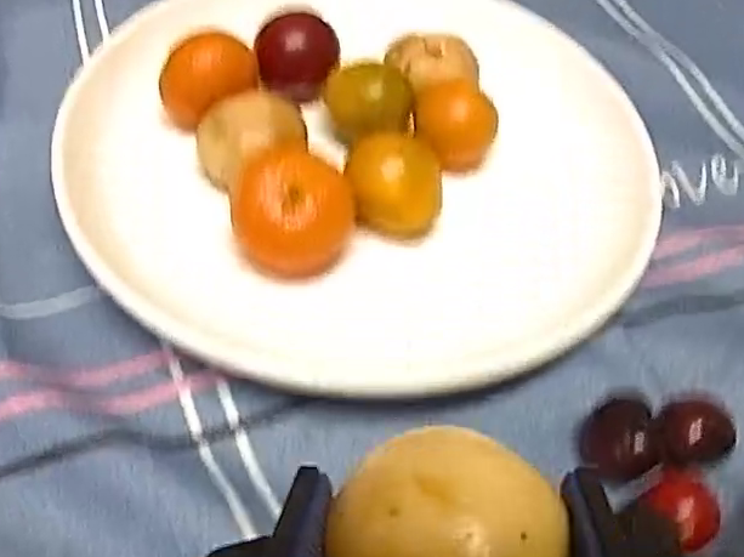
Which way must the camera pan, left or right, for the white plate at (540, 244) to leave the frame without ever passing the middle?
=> left
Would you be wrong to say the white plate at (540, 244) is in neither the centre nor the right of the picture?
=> yes
